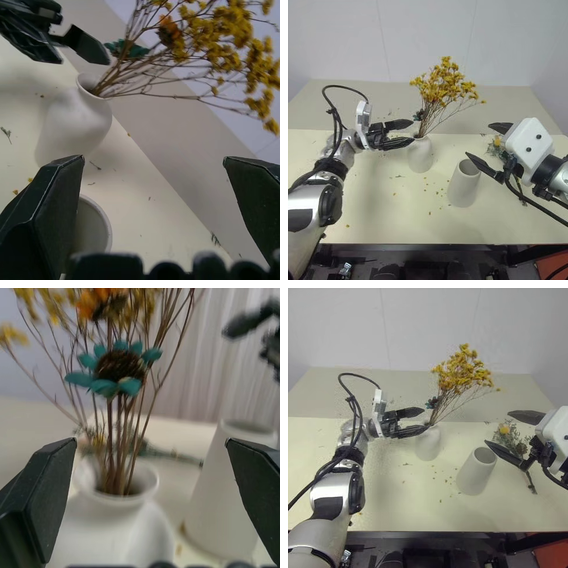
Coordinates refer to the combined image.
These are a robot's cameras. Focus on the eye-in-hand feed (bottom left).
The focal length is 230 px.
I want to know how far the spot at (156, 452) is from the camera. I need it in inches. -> Close to 19.3 in.
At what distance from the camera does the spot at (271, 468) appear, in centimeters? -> Its depth is about 7.4 cm.
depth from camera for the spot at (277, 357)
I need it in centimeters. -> It's 25.3 cm away.
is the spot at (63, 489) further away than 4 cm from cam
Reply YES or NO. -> YES.
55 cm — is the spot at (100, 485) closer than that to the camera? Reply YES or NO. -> YES.
